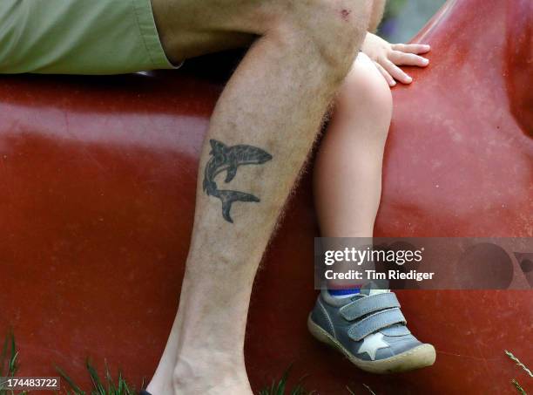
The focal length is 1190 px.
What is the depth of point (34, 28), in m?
1.268
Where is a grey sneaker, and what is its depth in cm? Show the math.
Pixel: (369, 331)
Opposite edges: (314, 306), (434, 362)
Size in pixels = sqrt((434 - 314)^2 + (362 - 306)^2) = 132 px
Actual size: about 14.0 cm
Depth = focal length * actual size / size in pixels = 1190 * 14.0 / 132 = 126.2 cm
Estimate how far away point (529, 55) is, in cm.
138.4
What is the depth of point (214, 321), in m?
1.189
